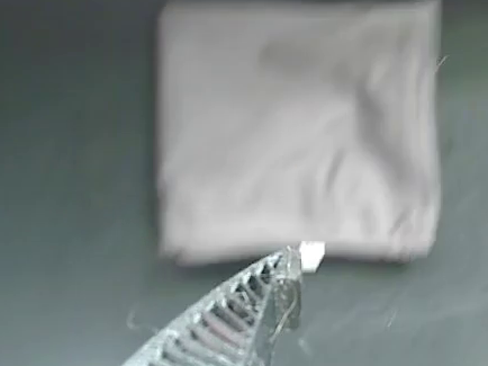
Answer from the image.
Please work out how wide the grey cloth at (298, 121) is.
The grey cloth at (298, 121): about 17.2 cm.

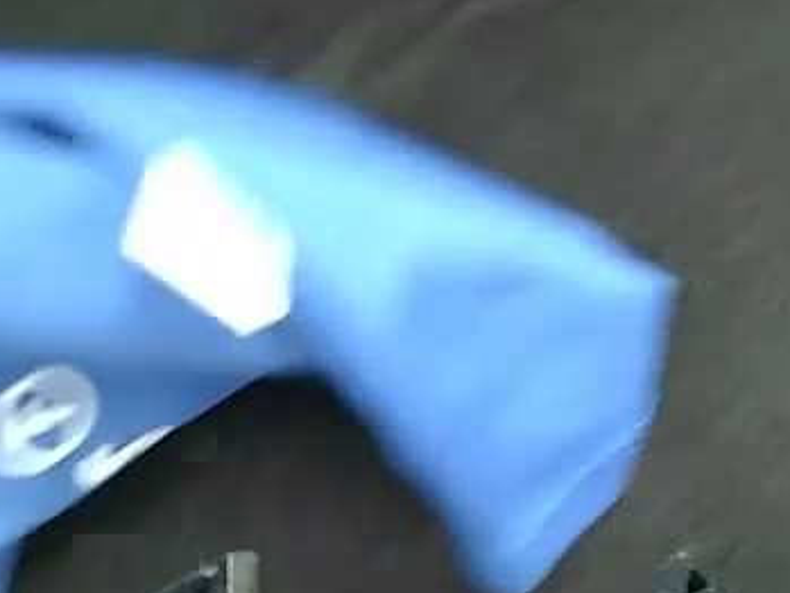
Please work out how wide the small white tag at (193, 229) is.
The small white tag at (193, 229): about 1.7 cm.

